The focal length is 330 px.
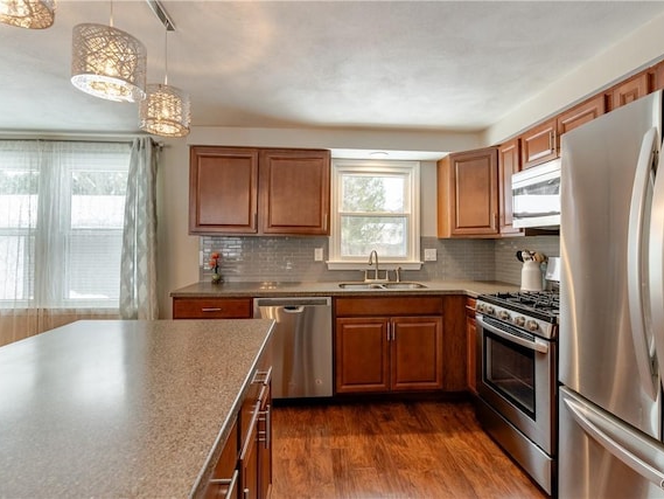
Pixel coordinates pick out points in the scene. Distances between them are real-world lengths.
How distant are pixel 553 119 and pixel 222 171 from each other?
2511 mm

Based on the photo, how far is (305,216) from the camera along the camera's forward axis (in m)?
2.93

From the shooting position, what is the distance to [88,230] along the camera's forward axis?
3225mm

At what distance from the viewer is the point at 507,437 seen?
77.9 inches

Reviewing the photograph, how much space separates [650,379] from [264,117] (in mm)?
2777

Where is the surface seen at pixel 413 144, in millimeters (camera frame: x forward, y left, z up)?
(3061, -753, 969)

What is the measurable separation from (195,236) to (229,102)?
137 centimetres

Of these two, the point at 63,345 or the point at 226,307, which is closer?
the point at 63,345

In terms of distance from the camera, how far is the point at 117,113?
9.22ft

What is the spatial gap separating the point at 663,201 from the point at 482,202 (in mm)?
1862

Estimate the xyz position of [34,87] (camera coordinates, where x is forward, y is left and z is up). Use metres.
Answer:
(2.35, 2.10, 1.14)

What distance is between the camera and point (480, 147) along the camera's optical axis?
3.06m

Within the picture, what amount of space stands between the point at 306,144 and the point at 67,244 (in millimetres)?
2489

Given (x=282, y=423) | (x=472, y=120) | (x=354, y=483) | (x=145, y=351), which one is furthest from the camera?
(x=472, y=120)

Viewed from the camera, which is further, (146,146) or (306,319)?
(146,146)

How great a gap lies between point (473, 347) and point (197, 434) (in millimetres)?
2396

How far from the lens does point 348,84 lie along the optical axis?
2207 mm

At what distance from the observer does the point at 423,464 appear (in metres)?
1.94

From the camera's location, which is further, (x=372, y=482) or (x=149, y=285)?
(x=149, y=285)

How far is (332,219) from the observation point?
10.7ft

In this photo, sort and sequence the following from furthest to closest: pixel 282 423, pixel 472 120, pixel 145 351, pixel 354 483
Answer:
pixel 472 120, pixel 282 423, pixel 354 483, pixel 145 351

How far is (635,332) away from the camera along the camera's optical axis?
110 centimetres

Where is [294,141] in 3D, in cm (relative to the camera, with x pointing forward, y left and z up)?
(301, 34, 97)
